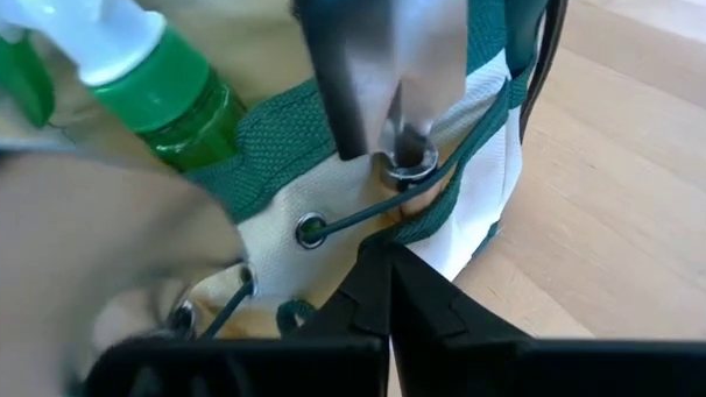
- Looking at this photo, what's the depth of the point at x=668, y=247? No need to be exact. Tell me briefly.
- 17 cm, roughly.
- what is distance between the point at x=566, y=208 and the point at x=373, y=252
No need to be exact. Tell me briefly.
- 14 cm or so.
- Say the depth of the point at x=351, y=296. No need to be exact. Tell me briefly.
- Roughly 7 cm from the viewpoint.
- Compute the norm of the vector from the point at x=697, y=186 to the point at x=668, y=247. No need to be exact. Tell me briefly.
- My estimate is 4 cm.
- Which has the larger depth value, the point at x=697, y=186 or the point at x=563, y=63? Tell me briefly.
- That would be the point at x=563, y=63.
